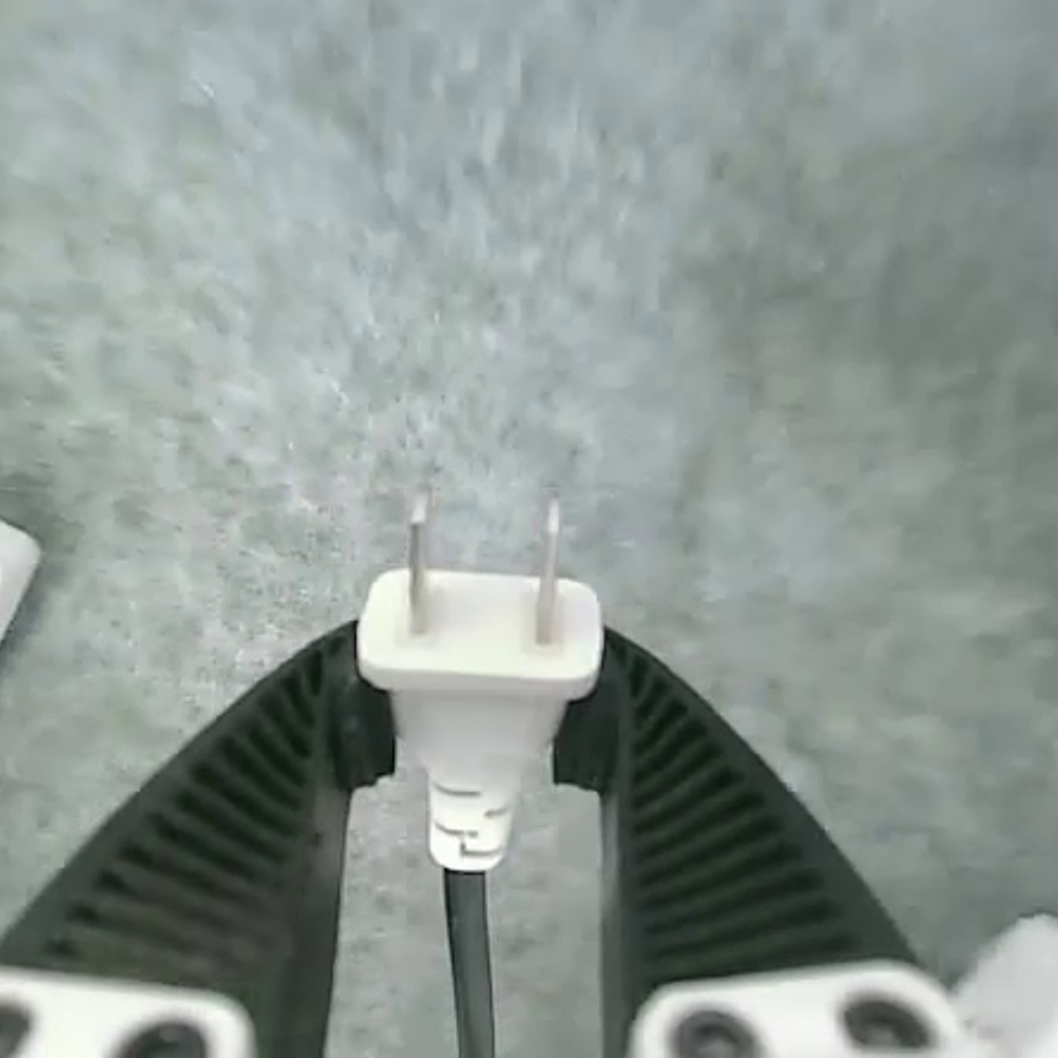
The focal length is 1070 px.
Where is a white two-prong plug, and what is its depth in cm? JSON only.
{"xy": [481, 659], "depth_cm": 11.7}
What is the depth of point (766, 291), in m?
0.21
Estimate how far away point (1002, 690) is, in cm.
23.5
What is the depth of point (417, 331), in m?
0.21
